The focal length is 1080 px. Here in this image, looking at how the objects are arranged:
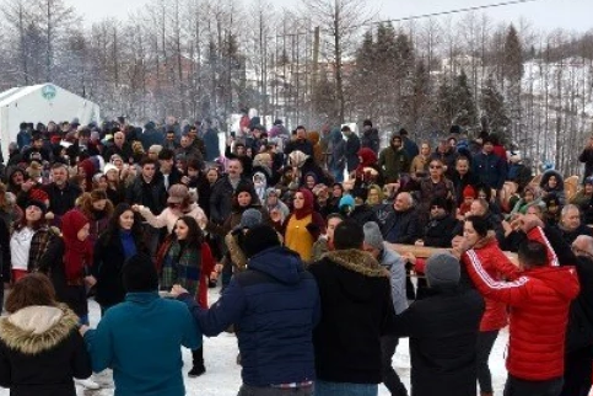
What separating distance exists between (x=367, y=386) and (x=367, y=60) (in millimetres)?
51227

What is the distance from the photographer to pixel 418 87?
55.9 meters

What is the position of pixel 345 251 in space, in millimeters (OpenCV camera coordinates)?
(273, 306, 6268)

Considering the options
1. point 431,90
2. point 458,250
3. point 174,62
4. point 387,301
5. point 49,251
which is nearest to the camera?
point 387,301

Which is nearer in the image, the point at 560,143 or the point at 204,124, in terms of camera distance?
the point at 204,124

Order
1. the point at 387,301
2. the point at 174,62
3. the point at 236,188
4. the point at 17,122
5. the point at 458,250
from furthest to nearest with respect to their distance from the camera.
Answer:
the point at 174,62
the point at 17,122
the point at 236,188
the point at 458,250
the point at 387,301

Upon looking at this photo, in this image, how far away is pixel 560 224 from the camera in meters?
11.7

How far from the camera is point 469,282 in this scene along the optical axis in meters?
6.95

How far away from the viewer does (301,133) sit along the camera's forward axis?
2173cm

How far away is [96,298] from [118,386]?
16.4ft

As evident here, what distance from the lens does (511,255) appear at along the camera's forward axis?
11.4 meters

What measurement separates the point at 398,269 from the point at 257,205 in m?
4.03

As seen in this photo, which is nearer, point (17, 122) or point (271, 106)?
point (17, 122)

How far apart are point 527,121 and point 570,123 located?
2917mm

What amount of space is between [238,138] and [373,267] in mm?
22229

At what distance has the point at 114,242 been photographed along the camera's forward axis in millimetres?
9993

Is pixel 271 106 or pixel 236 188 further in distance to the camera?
pixel 271 106

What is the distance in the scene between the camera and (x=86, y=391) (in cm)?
952

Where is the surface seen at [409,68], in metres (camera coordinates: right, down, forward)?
(6.30, -7.33, 64.29)

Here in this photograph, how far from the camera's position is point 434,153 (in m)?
17.2

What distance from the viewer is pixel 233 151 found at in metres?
19.1

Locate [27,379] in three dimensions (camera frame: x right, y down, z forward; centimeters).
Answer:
(-138, 93, 543)

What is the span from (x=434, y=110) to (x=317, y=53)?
10028 mm
